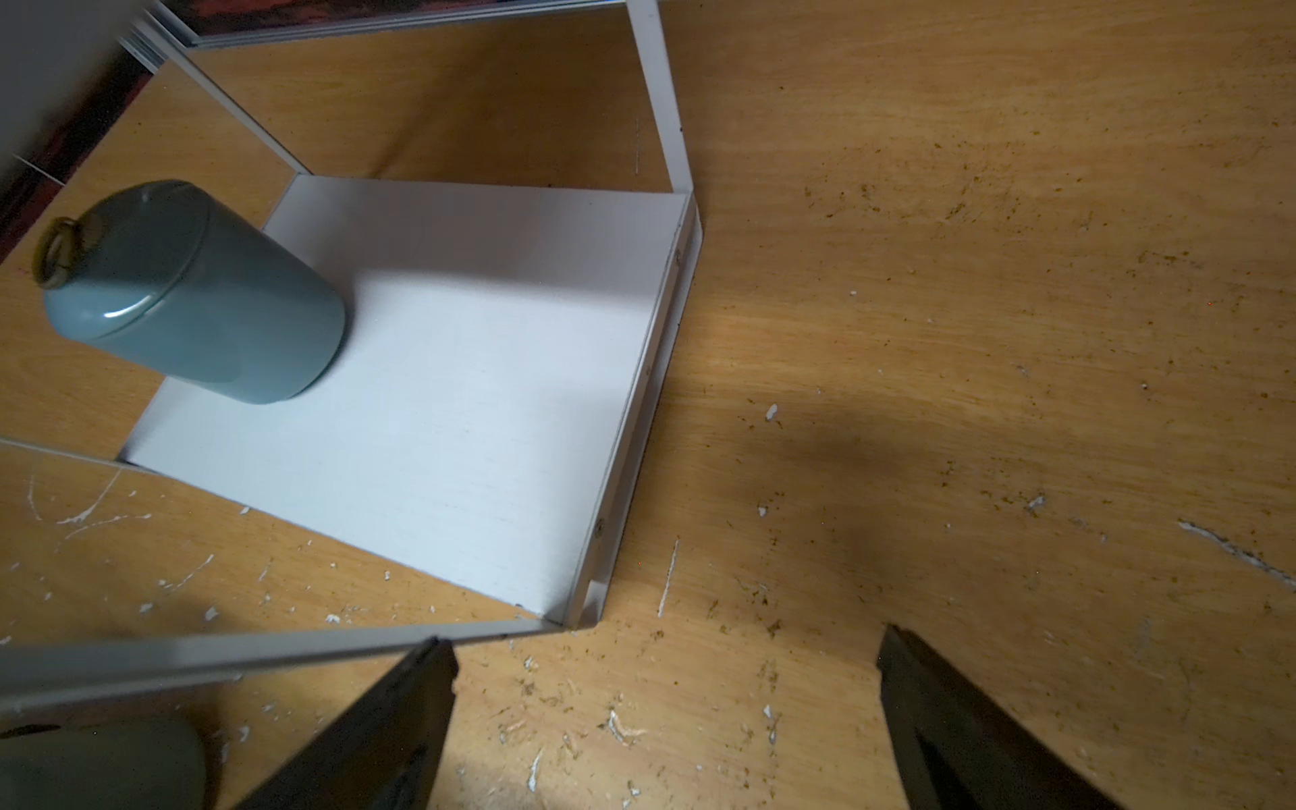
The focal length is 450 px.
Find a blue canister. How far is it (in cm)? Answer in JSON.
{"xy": [173, 288], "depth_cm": 17.8}
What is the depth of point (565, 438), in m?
0.199
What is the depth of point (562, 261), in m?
0.235
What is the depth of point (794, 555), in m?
0.196
